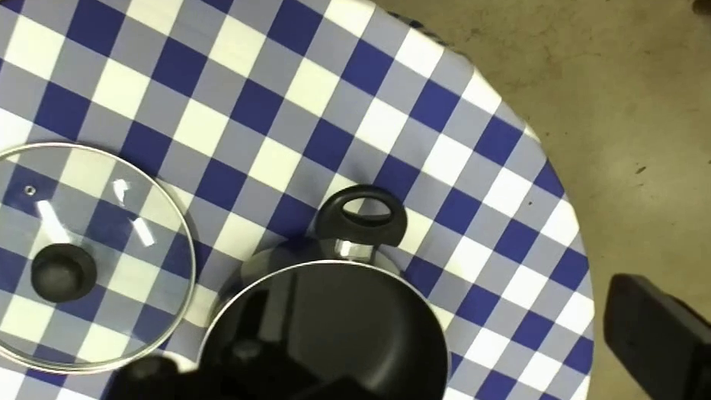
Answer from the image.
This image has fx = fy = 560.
> Roughly how far is the surface at 592,17 from the surface at 222,5 in the actual scene? I need it in m. Leave out the unit.
1.10
> From this vantage point, how far off is the surface at 622,116? I need it in m. Leave out the unit.
1.42
> Depth of the surface at 449,17 from the viewer? I need it in m. Leave out the unit.
1.30
> How do the surface at 709,94 and the surface at 222,5 compare, which is closer to the camera?
surface at 222,5
